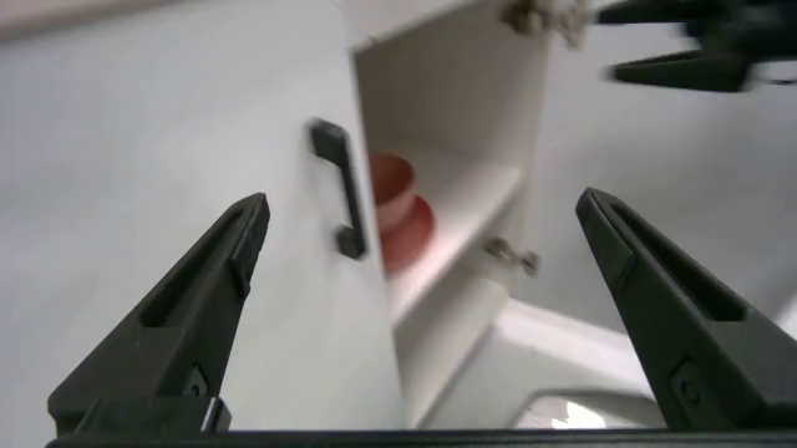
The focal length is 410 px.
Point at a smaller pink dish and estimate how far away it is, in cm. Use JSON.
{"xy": [405, 242], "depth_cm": 51.1}
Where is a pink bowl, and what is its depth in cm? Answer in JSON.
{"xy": [391, 172], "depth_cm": 56.5}
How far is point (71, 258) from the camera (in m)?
0.16
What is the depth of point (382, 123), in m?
0.76
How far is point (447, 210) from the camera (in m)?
0.58
